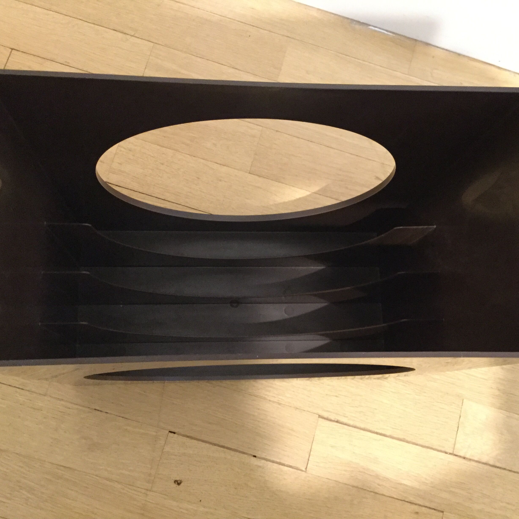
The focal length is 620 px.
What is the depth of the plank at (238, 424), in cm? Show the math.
Edges: (162, 395), (312, 440)
True size ≈ 17.7 cm
Size in pixels = √((312 - 162)² + (440 - 395)²) = 157 px
Depth = focal length · true size / size in pixels = 620 · 17.7 / 157 = 69.9 cm
